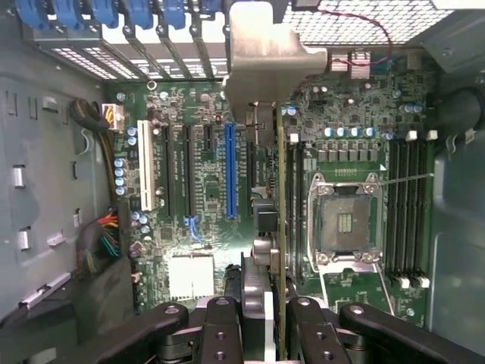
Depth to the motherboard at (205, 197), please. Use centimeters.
30.0 cm from the camera.
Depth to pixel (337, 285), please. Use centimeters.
31.2 cm from the camera.
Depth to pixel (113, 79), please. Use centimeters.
27.5 cm from the camera.
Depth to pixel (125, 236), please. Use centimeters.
28.7 cm from the camera.
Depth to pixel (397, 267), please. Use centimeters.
30.7 cm from the camera.
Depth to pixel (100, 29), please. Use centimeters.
17.9 cm from the camera.
